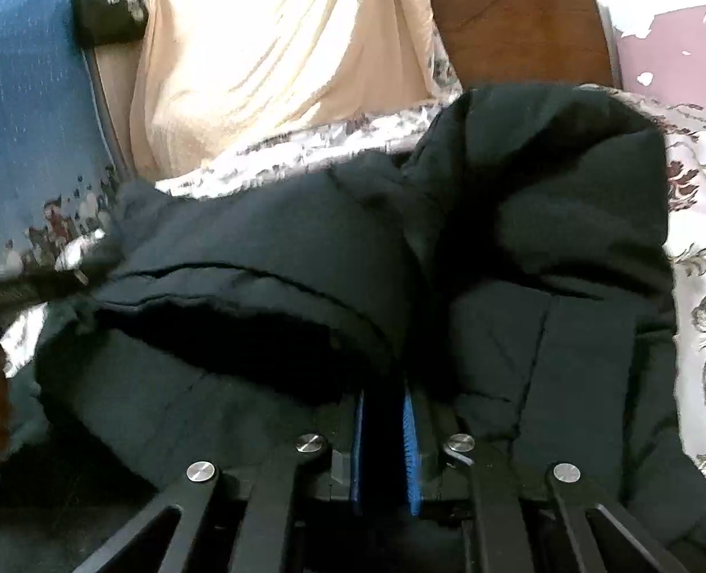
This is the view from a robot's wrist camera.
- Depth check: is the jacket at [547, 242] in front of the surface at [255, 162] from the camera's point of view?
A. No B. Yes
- B
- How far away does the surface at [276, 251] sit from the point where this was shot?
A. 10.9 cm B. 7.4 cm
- A
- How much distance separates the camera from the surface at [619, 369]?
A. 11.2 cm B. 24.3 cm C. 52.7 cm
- A
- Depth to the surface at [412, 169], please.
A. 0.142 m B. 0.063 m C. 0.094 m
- A
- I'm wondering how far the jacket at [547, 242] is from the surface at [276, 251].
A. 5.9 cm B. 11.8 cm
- B
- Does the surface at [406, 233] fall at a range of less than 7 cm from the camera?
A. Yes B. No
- B
